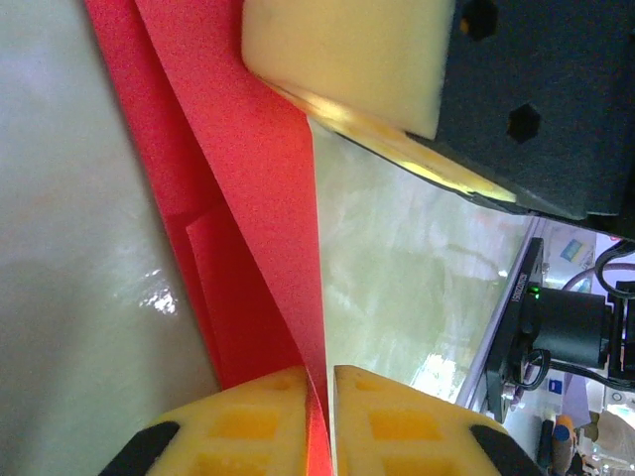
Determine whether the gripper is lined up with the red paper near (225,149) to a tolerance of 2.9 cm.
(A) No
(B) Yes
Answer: A
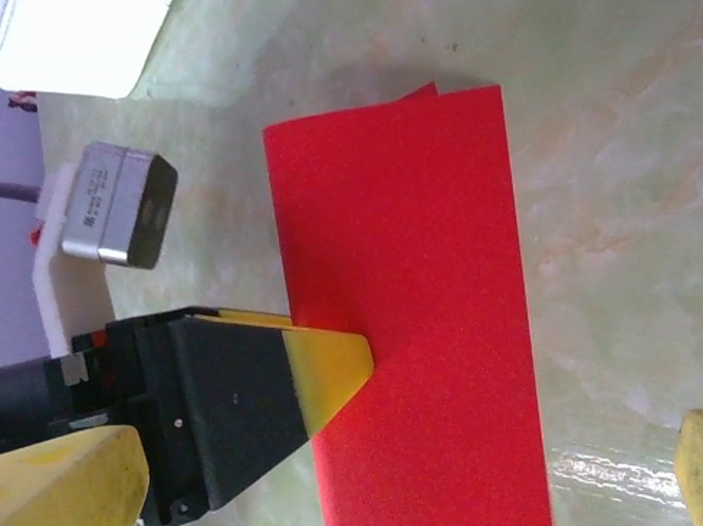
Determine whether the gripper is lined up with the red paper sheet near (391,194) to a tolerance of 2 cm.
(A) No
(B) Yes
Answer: B
